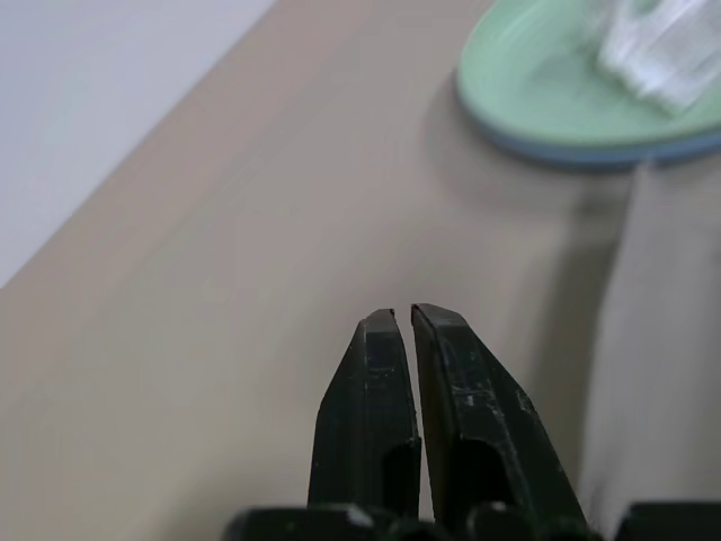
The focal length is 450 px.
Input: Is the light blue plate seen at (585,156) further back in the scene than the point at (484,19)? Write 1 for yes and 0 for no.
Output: 0
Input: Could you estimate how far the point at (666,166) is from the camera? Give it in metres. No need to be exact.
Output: 0.19 metres
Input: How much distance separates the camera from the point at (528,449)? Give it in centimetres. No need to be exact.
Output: 6 centimetres
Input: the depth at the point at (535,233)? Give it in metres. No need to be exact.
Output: 0.20 metres
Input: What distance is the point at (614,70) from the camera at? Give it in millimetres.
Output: 224 millimetres
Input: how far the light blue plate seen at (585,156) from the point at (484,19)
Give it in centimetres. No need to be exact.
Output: 13 centimetres
